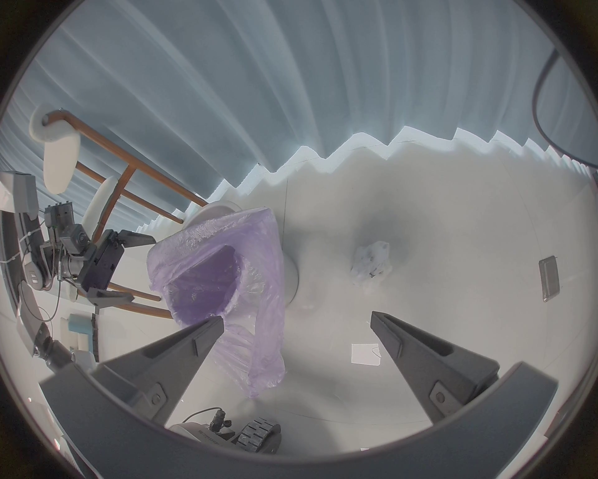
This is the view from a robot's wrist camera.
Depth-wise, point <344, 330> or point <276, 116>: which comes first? Point <344, 330>, it seems.
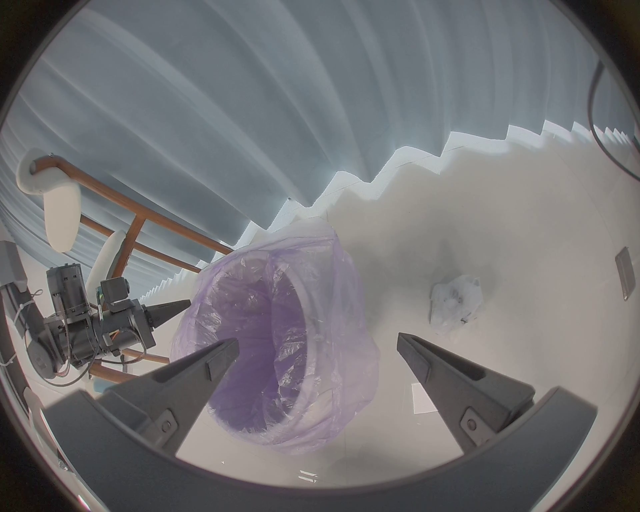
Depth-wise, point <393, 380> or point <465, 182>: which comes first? Point <393, 380>, it seems.
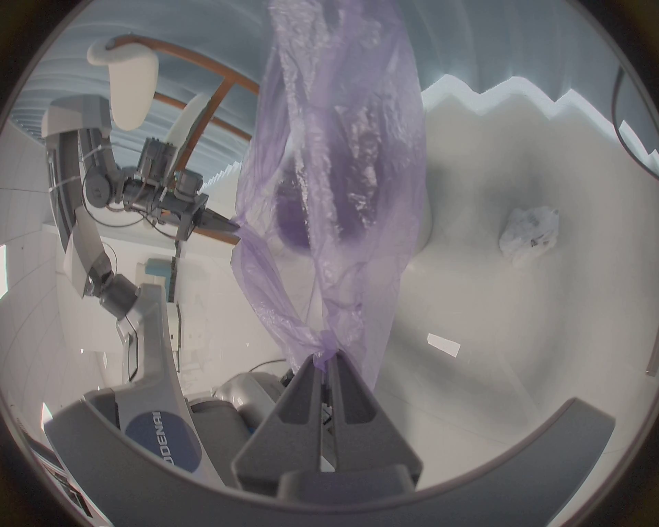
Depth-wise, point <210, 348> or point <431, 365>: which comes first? Point <431, 365>, it seems.
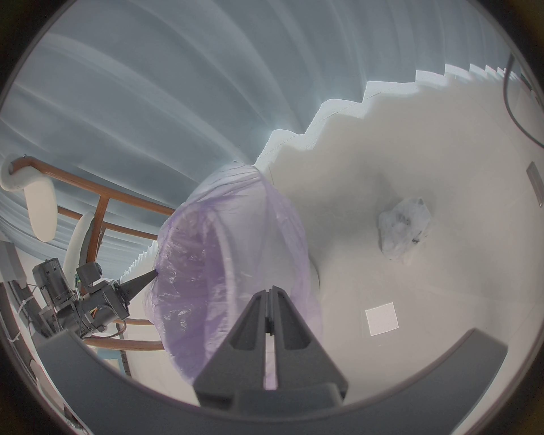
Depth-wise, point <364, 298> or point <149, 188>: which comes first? Point <364, 298>, it seems.
